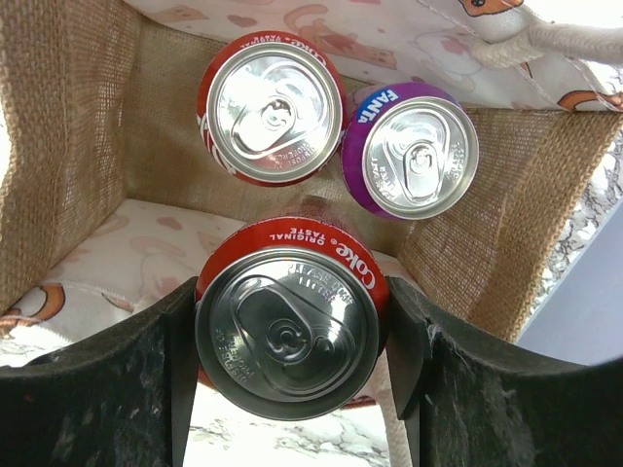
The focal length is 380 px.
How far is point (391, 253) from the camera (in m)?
0.298
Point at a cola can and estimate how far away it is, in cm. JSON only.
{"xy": [271, 119], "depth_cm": 15.1}
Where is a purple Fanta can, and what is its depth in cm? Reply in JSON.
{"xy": [410, 146], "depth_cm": 16.8}
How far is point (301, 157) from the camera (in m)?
0.159
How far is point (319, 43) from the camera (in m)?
0.213
